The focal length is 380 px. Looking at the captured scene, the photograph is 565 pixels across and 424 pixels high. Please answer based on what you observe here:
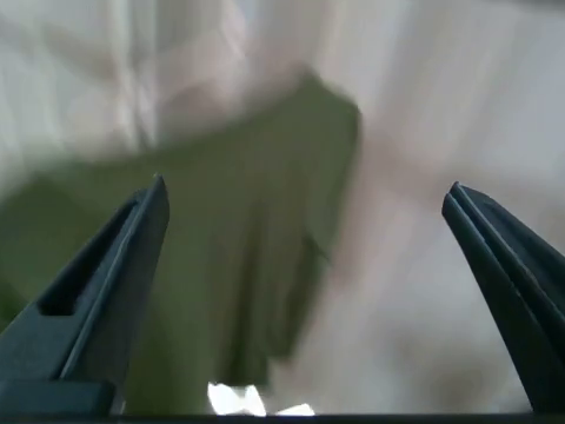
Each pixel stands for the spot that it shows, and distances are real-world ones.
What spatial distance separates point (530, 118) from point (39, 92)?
683mm

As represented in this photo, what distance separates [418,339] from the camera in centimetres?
66.5

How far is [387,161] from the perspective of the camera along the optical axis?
497 millimetres

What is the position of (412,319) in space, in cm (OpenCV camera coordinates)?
(22.0, 18.3, 64.6)

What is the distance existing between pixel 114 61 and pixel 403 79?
386 millimetres

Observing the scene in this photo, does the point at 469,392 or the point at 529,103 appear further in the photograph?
the point at 469,392

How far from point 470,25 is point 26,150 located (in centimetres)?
73.3

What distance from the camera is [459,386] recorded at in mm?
696

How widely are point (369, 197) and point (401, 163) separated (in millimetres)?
73

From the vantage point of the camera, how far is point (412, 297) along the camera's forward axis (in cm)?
62.0

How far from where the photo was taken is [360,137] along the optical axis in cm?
49.1

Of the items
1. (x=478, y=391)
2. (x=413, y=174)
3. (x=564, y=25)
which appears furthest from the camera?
(x=478, y=391)

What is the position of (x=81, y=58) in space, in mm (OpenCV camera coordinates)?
(-284, -218, 537)

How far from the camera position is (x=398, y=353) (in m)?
0.704

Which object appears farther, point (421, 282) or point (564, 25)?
point (421, 282)

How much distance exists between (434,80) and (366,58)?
0.262 feet

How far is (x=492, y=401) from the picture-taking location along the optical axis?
69.1cm

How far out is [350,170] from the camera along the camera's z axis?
527mm

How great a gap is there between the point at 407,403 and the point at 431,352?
0.590 ft

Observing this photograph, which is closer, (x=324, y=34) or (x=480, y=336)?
(x=324, y=34)

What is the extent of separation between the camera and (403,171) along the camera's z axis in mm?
498

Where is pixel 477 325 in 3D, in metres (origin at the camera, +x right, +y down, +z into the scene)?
(0.309, 0.181, 0.605)

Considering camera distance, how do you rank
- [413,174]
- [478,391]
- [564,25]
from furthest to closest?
[478,391] > [413,174] > [564,25]
